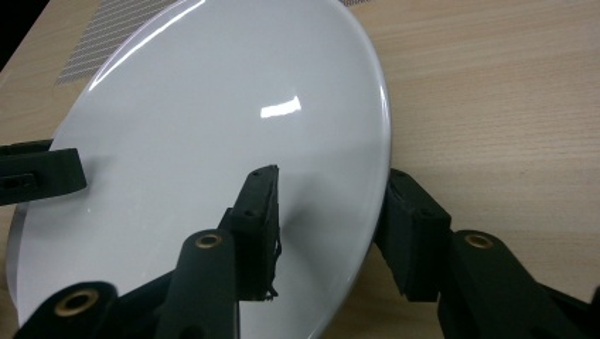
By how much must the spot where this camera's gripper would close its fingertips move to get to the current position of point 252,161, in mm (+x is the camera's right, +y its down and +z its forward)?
(-30, -10, 25)

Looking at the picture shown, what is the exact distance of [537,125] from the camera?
0.415 ft

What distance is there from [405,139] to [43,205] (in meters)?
0.20

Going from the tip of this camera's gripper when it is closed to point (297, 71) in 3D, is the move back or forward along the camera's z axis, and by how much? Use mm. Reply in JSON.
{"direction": "forward", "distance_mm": 24}

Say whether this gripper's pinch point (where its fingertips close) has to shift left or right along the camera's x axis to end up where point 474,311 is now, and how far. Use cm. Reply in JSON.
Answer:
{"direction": "right", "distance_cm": 2.2}

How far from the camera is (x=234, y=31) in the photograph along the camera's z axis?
16.4 centimetres

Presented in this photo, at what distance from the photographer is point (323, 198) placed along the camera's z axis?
9.8 centimetres

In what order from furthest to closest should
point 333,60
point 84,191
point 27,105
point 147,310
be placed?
point 27,105
point 84,191
point 333,60
point 147,310

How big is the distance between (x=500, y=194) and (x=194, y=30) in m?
0.17

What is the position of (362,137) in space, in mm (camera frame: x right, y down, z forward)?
(20, -10, 97)

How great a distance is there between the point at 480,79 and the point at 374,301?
11.3 cm

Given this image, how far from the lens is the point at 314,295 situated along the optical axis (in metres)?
0.08

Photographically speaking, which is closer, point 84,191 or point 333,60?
point 333,60

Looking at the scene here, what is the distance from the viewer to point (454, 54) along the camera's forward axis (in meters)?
0.16

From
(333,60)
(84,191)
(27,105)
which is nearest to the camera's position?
(333,60)

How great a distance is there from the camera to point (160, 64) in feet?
0.59

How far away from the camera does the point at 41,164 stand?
0.498ft

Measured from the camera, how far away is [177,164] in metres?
0.16

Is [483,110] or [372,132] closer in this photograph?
[372,132]

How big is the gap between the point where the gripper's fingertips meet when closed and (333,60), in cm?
5.0

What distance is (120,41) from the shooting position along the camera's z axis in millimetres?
323

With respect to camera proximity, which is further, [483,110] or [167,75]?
[167,75]

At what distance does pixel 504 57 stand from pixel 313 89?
9.6 cm

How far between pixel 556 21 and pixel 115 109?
23.6 cm

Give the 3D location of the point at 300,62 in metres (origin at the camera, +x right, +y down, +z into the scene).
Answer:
(0.001, -0.047, 0.136)

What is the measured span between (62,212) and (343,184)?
165 mm

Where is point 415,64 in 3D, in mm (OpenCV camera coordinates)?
(62, -56, 164)
